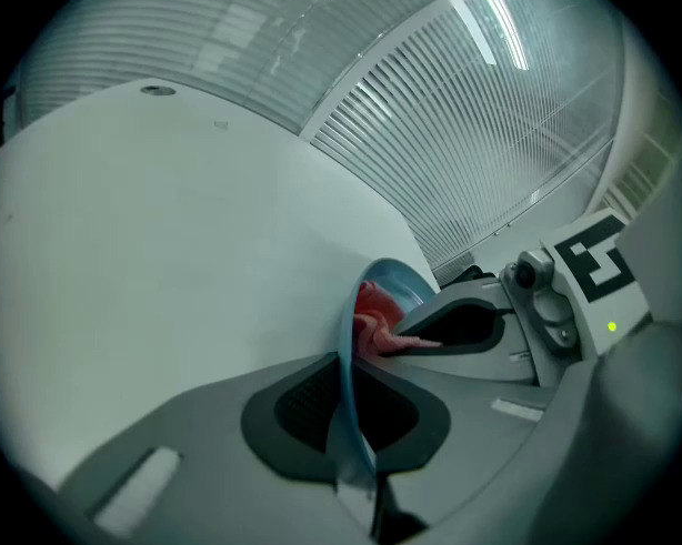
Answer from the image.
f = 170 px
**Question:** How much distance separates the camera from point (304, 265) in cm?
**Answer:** 15.1 cm

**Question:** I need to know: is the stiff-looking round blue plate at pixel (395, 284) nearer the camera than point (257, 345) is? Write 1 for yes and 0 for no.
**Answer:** 0

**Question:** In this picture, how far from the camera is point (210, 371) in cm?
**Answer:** 6.7 cm

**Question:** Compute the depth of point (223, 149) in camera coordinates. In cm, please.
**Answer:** 14.9 cm

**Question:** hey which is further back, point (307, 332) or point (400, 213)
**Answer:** point (400, 213)

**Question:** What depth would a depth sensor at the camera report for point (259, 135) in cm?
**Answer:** 21.6 cm

